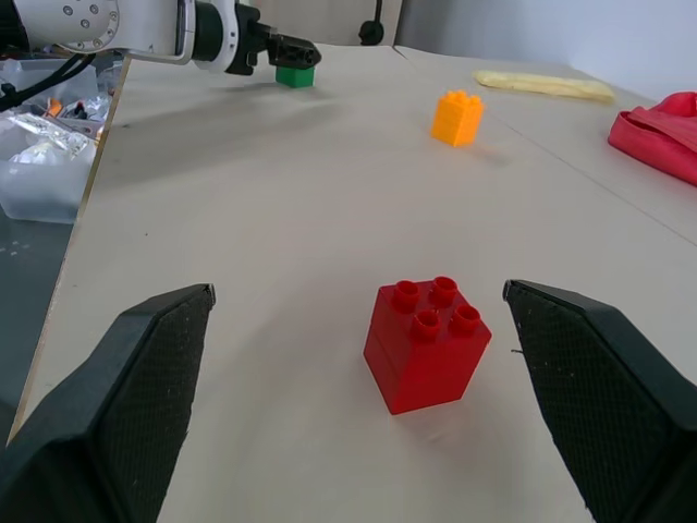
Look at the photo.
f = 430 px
Query: Along the viewing direction, how far away is the red cube located at (426,342)?
1: 0.142 metres 2: 0.084 metres 3: 0.030 metres 4: 0.050 metres
Result: 1: 0.142 metres
Query: What's the spatial distance between the point at (355,436) and the point at (209,98)?
1: 0.359 metres 2: 0.707 metres
Result: 1: 0.359 metres
Query: Depth estimate for the point at (551,332), please.
1: 0.083 metres 2: 0.183 metres
Result: 1: 0.083 metres
Query: Let me know the depth of the point at (636,336).
1: 0.032 metres 2: 0.070 metres 3: 0.048 metres 4: 0.103 metres
Result: 2: 0.070 metres
